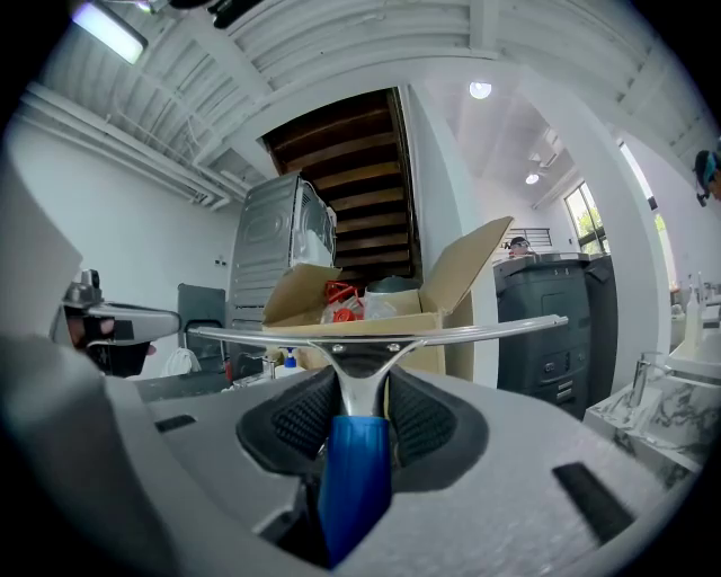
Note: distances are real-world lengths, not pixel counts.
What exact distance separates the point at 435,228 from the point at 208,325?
104.18 inches

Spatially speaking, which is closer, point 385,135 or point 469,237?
point 469,237

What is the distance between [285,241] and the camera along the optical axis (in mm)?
846

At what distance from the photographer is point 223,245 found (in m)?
2.094

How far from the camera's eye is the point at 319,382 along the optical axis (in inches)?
3.00

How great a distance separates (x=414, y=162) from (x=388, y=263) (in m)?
1.299

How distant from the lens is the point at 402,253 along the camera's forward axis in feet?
7.354

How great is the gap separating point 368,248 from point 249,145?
1779mm

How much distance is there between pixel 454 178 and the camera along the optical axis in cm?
59.0

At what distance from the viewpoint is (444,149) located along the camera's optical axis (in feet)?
2.016

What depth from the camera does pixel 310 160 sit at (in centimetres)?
143.7

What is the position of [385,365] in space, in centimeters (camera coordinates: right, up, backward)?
(1.4, -5.0, -9.6)

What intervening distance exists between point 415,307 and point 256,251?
36.89 inches

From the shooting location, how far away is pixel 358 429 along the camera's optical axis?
0.070 meters

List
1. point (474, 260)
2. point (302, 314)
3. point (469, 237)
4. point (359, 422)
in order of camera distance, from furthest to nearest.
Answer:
point (302, 314) → point (469, 237) → point (474, 260) → point (359, 422)

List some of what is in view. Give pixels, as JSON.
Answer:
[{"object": "blue handle", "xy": [355, 472]}]

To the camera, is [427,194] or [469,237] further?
[427,194]

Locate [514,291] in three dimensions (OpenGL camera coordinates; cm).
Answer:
(66.7, -3.4, -59.9)
